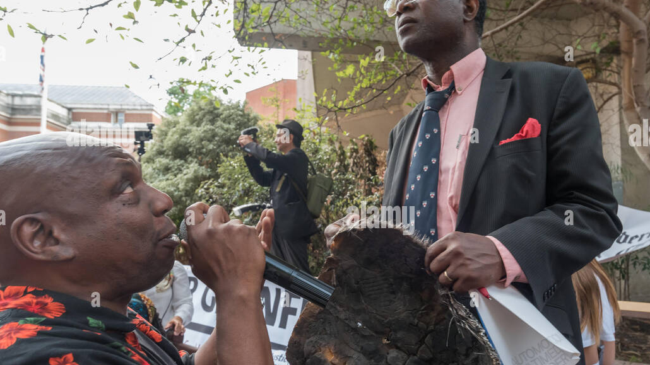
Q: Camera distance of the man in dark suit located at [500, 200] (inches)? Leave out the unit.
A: 36.3
